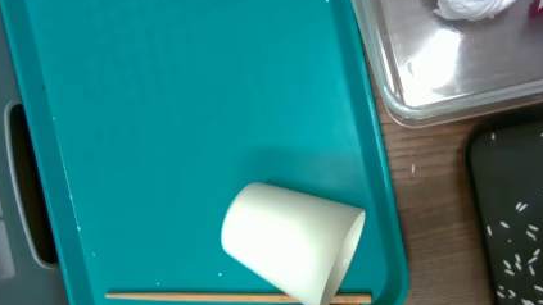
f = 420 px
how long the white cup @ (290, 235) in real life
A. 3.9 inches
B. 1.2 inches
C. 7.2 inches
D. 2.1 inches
A
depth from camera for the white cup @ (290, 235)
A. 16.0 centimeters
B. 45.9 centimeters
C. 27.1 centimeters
C
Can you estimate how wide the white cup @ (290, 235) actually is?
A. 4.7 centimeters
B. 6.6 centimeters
B
